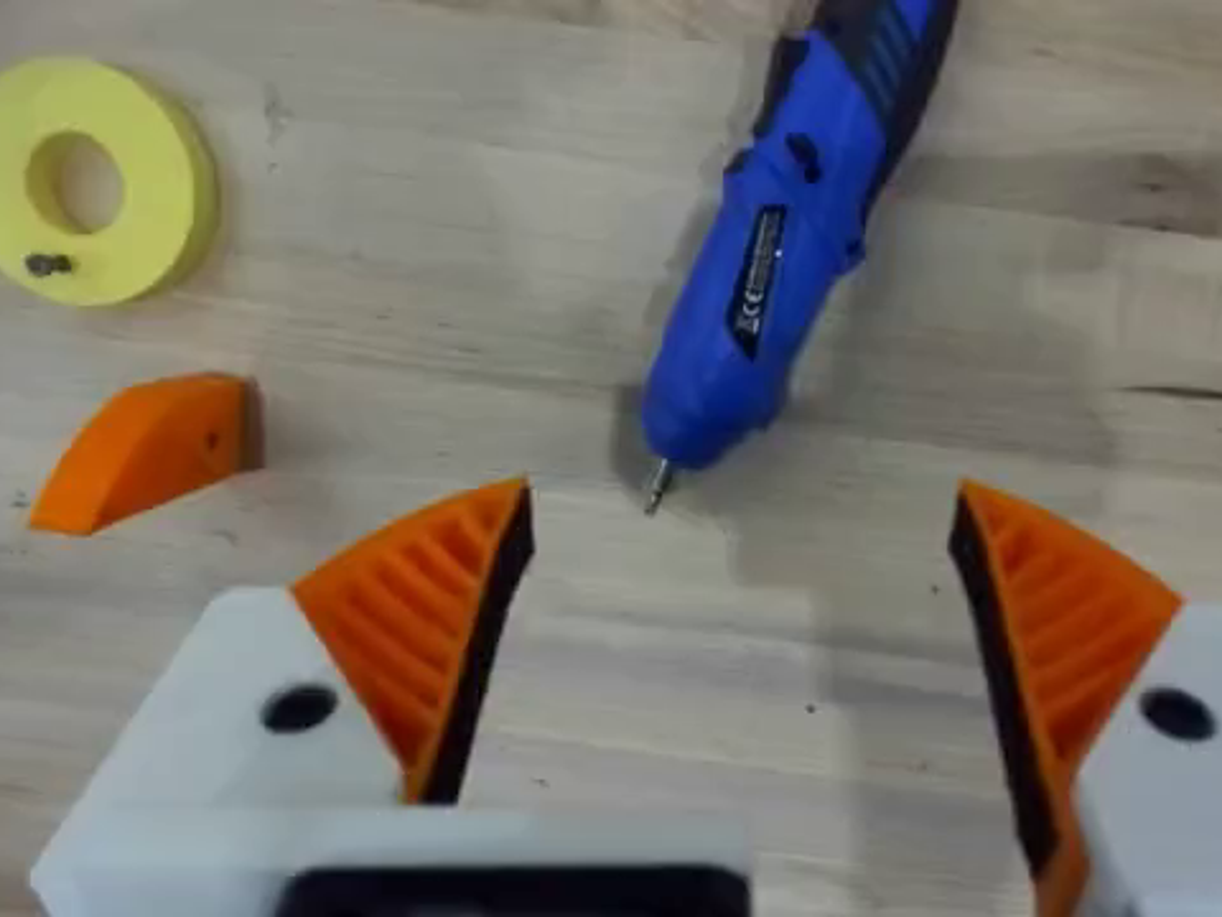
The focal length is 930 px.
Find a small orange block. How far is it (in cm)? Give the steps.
Position in the image: (151, 452)
Edges: (41, 487), (261, 400)
Apparent size = √((261 − 41)² + (487 − 400)²) = 237 px
Physical size ≈ 8.8 cm
Depth = focal length × physical size / apparent size = 930 × 8.8 / 237 = 34.5 cm
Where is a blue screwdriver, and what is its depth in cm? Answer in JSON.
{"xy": [780, 233], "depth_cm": 31.2}
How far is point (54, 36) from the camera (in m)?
0.350
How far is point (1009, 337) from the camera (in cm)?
35.6
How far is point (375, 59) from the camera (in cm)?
35.1
